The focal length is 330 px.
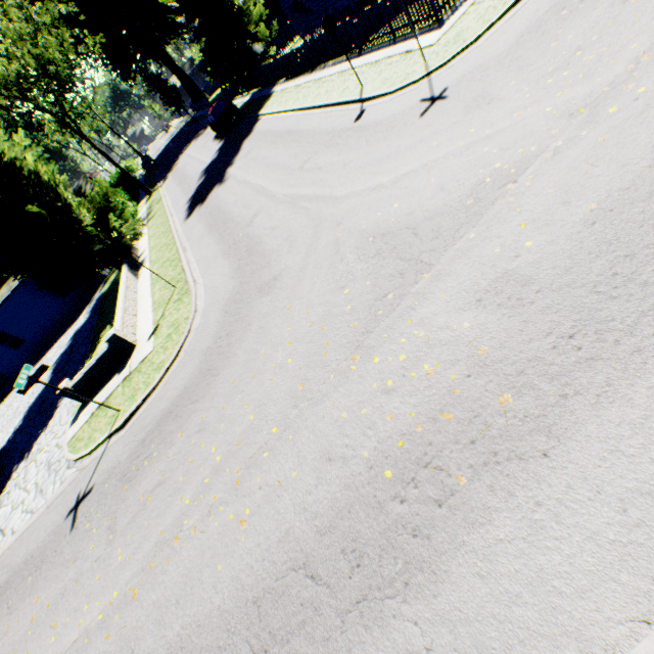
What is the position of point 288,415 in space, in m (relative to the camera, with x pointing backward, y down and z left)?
(-5.52, 1.49, 0.65)

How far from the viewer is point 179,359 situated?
9.18 m

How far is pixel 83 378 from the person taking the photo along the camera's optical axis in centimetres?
1137

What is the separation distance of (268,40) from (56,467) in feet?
98.0

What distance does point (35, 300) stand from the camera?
2227cm

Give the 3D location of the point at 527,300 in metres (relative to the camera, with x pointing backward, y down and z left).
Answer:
(-4.12, -0.33, -2.53)

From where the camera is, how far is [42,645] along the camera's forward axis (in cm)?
614

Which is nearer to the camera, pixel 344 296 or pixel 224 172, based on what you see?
pixel 344 296

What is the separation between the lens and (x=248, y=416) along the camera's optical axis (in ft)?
20.0

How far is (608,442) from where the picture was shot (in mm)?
2980

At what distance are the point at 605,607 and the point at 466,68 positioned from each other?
1047 centimetres

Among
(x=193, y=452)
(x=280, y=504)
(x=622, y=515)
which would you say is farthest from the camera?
(x=193, y=452)

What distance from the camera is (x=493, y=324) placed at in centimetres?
423

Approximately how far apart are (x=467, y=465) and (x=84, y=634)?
23.6ft

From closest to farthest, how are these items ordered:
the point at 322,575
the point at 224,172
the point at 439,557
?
the point at 439,557, the point at 322,575, the point at 224,172

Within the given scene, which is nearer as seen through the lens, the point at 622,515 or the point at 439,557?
the point at 622,515

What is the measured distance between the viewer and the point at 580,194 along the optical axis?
447 centimetres

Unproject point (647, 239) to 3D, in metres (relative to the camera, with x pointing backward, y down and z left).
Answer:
(-3.68, -0.98, -3.61)

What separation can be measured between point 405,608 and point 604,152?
625 centimetres

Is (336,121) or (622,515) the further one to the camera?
(336,121)

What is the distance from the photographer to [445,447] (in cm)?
379

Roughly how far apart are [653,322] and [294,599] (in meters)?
4.93

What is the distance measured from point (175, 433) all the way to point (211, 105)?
54646mm
